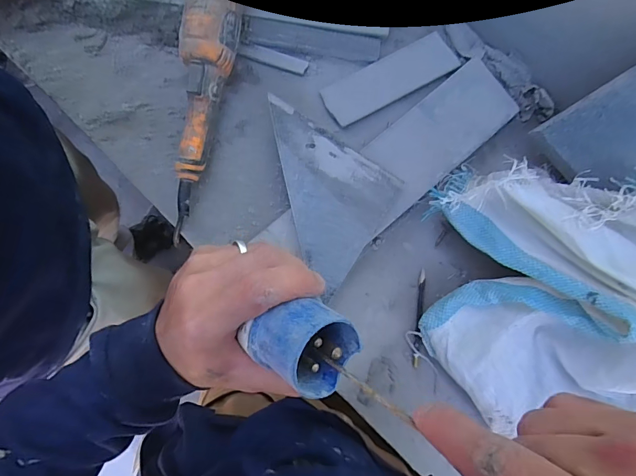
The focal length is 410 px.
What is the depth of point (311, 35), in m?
0.511
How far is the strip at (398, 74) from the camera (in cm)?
53.1
